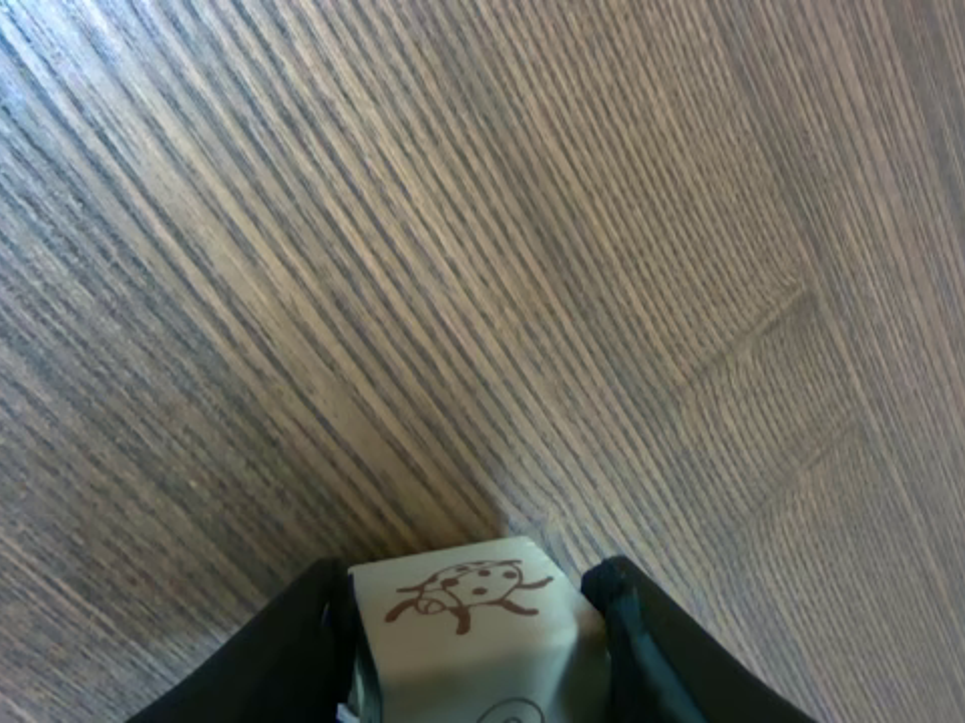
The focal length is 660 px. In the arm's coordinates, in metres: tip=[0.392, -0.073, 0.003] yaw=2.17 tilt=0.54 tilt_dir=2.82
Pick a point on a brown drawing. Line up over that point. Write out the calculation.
Brown drawing: pixel (469, 585)
Where the gripper would land: (472, 593)
Offset right in the picture ≈ -0.001 m
Offset up in the picture ≈ 0.003 m
Picture right, in the arm's axes = (cos(yaw), sin(yaw)) = (cos(2.17), sin(2.17)) = (-0.564, 0.826)
Picture up, in the arm's axes = (-sin(yaw), cos(yaw)) = (-0.826, -0.564)
Move = offset right × picture right + offset up × picture up = -0.001 × (-0.564, 0.826) + 0.003 × (-0.826, -0.564) = (-0.002, -0.003) m
Target = tip + move = (0.392, -0.073) + (-0.002, -0.003) = (0.390, -0.076) m
Distance to move = √((-0.002)² + (-0.003)²) = 0.004 m
Lined up before moving (within 0.02 m)? 0.004 < 0.02, so yes
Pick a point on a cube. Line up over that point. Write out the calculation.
Cube: pixel (483, 645)
Where the gripper would land: (472, 593)
Offset right in the picture ≈ -0.005 m
Offset up in the picture ≈ 0.001 m
Picture right, in the arm's axes = (cos(yaw), sin(yaw)) = (cos(2.17), sin(2.17)) = (-0.564, 0.826)
Picture up, in the arm's axes = (-sin(yaw), cos(yaw)) = (-0.826, -0.564)
Move = offset right × picture right + offset up × picture up = -0.005 × (-0.564, 0.826) + 0.001 × (-0.826, -0.564) = (0.002, -0.005) m
Target = tip + move = (0.392, -0.073) + (0.002, -0.005) = (0.394, -0.078) m
Distance to move = √(0.002² + (-0.005)²) = 0.005 m
Lined up before moving (within 0.02 m)? 0.005 < 0.02, so yes
